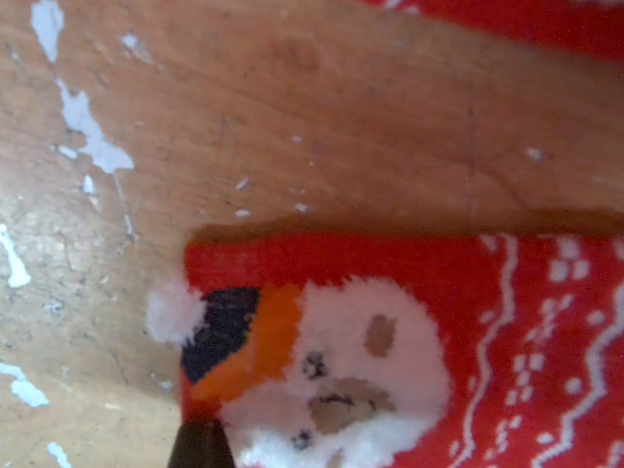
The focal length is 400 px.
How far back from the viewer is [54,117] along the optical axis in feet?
0.223

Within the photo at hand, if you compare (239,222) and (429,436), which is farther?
(429,436)

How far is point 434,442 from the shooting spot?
111 millimetres

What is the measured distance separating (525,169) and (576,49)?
2.2 centimetres

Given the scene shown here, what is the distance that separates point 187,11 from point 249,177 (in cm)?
3.2

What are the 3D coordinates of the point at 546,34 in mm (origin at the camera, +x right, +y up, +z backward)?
(39, 32, -82)

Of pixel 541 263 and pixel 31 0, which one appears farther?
pixel 541 263

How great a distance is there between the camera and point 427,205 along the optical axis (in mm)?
96

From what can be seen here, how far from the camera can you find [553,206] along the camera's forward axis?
103mm

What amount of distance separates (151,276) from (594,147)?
96 millimetres

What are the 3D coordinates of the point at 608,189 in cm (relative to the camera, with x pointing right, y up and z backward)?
(6.0, 0.9, -10.4)

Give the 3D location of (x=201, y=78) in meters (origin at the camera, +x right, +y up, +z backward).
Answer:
(-0.021, 0.028, -0.073)

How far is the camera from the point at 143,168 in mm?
76

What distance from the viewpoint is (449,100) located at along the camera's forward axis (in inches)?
3.46

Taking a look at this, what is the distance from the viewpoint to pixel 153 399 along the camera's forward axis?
0.322ft

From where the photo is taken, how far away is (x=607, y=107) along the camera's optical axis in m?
0.097

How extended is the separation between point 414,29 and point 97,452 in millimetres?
121

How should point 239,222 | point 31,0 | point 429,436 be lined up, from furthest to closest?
point 429,436 → point 239,222 → point 31,0

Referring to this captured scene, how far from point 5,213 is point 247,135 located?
5.4 cm

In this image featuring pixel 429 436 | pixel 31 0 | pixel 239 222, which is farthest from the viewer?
pixel 429 436

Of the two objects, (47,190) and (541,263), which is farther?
(541,263)

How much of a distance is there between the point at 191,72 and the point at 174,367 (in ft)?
0.216

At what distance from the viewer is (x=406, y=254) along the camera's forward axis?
93mm
